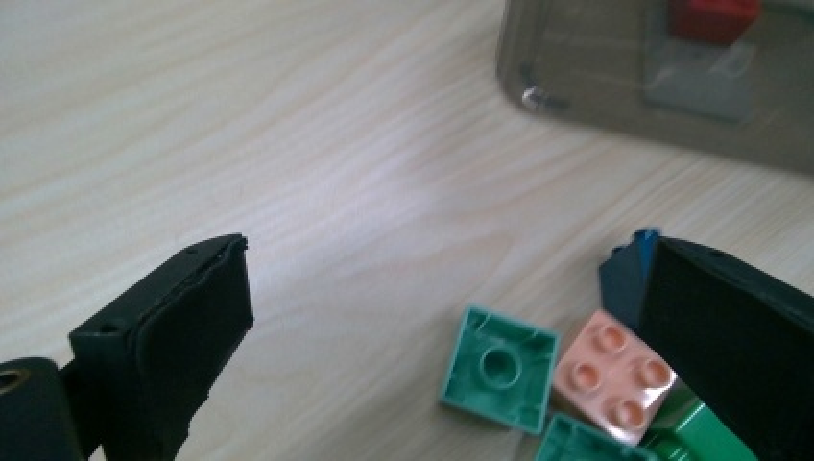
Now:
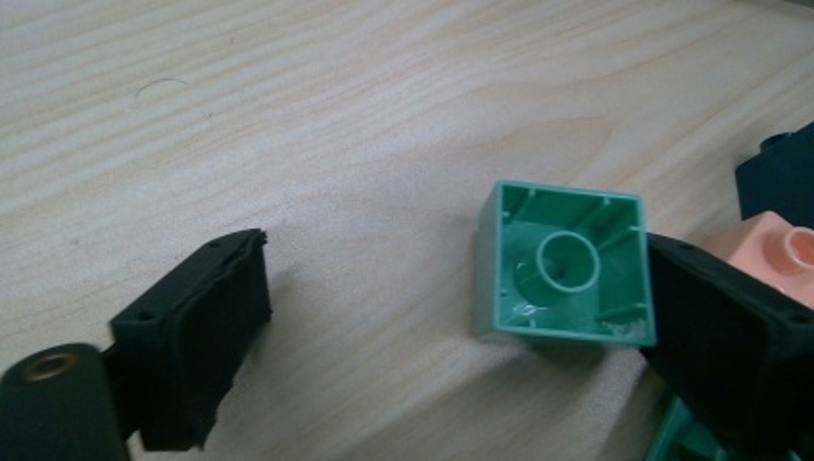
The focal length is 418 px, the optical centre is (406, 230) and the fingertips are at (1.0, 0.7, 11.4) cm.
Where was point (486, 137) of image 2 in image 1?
[422, 255]
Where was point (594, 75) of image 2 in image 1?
[499, 202]
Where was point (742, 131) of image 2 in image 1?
[603, 239]
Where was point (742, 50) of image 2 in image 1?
[605, 175]
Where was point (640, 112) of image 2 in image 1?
[532, 228]
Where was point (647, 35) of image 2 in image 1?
[539, 167]
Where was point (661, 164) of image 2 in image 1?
[546, 267]
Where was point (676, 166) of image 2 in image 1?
[557, 267]
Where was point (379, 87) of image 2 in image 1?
[347, 222]
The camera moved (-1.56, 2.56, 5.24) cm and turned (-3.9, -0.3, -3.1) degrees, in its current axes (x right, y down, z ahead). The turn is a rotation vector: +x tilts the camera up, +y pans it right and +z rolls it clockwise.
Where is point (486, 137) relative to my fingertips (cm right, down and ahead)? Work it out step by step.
Match in image 1: (422, 255)
Lens distortion: small
Without the rotation = (422, 255) rotated by (3.9, 0.3, 3.1) degrees = (424, 227)
Shift in y = 227 - 137 = 90 px
Pixels from centre = 227 - 230 = -3 px
Depth = (focal length × move down - pixels from centre × move ahead) / shift = (418 × 2.56 - (-3) × 5.24) / 90 = (1070.08 - (-15.72)) / 90 = 1085.8 / 90 = 12.1 cm
Right of the camera = (x - centre x) × depth / focal length = (486 - 406) × 12.1 / 418 = 2.3 cm
Down from the camera = (y - centre y) × depth / focal length = (137 - 230) × 12.1 / 418 = -2.7 cm
From the fingertips = (right, down, depth) - fingertips = (2.3, -2.7, 12.1) - (1.0, 0.7, 11.4) = (1.3, -3.4, 0.7) cm
Between the fingers? no
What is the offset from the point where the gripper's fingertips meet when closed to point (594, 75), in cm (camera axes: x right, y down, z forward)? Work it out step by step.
Match in image 1: (499, 202)
Lens distortion: small
Without the rotation = (499, 202) rotated by (3.9, 0.3, 3.1) degrees = (504, 178)
Shift in y = 178 - 75 = 103 px
Pixels from centre = 178 - 230 = -52 px
Depth = (focal length × move down - pixels from centre × move ahead) / shift = (418 × 2.56 - (-52) × 5.24) / 103 = (1070.08 - (-272.48)) / 103 = 1342.56 / 103 = 13.0 cm
Right of the camera = (x - centre x) × depth / focal length = (594 - 406) × 13.0 / 418 = 5.8 cm
Down from the camera = (y - centre y) × depth / focal length = (75 - 230) × 13.0 / 418 = -4.8 cm
From the fingertips = (right, down, depth) - fingertips = (5.8, -4.8, 13.0) - (1.0, 0.7, 11.4) = (4.8, -5.5, 1.6) cm
Between the fingers? no
